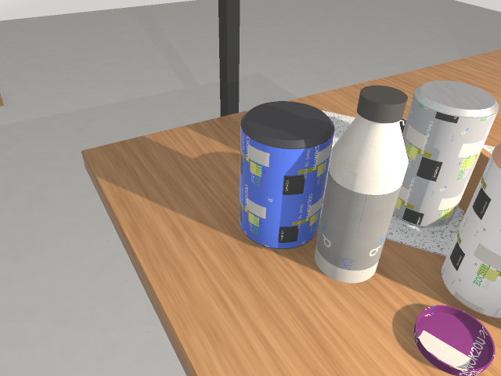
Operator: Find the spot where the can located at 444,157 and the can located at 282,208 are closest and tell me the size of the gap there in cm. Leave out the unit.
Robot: 7.4
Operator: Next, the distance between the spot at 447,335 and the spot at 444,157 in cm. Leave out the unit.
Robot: 14.0
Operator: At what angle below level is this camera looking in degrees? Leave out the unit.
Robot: 37
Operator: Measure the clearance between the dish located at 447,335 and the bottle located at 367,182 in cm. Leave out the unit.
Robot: 4.8
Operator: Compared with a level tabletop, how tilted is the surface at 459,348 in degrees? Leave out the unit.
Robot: 0
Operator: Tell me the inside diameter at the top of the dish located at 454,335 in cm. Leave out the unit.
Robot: 5.0
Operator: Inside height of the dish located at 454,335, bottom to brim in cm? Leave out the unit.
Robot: 0.7
